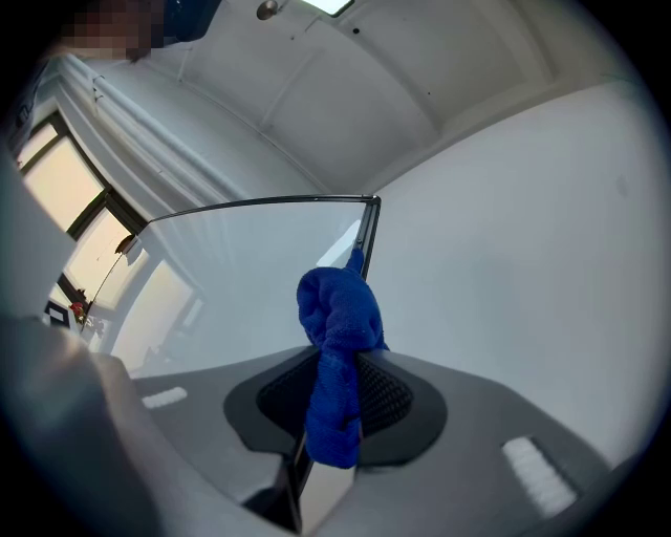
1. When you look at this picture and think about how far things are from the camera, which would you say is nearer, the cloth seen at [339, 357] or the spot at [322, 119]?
the cloth seen at [339, 357]
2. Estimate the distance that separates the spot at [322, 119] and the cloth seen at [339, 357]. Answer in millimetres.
1884 mm
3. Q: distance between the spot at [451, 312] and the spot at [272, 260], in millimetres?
354 mm
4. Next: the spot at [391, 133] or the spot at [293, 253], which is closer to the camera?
the spot at [293, 253]
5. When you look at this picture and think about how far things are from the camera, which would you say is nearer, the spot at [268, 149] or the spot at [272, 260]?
the spot at [272, 260]
